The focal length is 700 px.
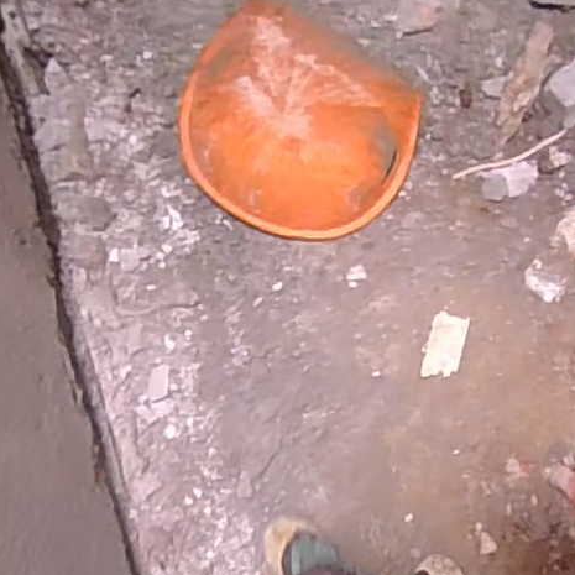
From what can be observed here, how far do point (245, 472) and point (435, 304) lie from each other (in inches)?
18.18

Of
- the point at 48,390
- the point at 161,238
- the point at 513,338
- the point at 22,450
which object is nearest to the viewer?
the point at 22,450

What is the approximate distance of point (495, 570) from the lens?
1.137 m

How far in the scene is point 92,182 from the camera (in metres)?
1.416

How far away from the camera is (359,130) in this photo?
1.214 m

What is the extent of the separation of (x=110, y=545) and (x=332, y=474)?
37.3 centimetres

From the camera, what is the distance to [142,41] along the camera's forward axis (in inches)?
56.32

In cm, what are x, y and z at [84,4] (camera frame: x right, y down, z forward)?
(-33.8, -48.4, 145.5)

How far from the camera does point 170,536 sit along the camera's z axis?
1.243 meters

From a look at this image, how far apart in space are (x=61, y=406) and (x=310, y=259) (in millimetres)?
484

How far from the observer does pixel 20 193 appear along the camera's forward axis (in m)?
1.246

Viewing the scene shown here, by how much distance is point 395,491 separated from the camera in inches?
47.81

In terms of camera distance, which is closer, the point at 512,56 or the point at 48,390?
the point at 48,390

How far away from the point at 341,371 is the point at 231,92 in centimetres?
49.2

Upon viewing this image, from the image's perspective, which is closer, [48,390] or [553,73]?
[48,390]

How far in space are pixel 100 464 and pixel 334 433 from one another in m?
0.384

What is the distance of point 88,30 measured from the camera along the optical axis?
1.461m

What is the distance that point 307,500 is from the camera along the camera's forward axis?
1219 mm

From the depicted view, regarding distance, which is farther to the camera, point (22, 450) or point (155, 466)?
point (155, 466)

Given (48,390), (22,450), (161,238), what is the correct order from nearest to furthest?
1. (22,450)
2. (48,390)
3. (161,238)

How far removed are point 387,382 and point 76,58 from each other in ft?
2.702

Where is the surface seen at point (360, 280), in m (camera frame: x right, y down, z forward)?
(0.138, -0.007, 1.282)

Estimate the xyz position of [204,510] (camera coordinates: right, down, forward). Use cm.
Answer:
(-14.5, 40.7, 126.8)
